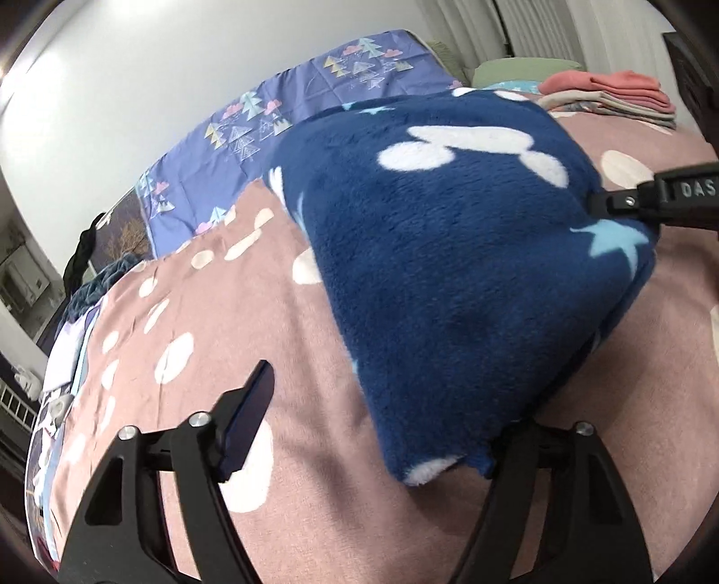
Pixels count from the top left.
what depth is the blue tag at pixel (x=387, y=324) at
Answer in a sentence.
I don't see a blue tag.
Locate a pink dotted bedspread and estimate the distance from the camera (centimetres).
(x=234, y=324), 24.2 centimetres
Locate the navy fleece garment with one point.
(x=450, y=270)
